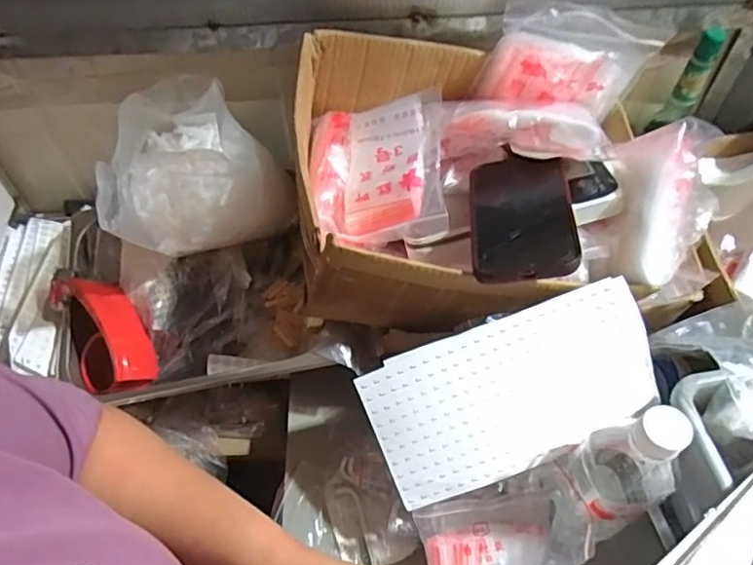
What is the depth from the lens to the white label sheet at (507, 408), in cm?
50.2
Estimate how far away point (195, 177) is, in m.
0.516
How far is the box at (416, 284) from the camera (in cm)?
54.5
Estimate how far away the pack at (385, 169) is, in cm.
57.0
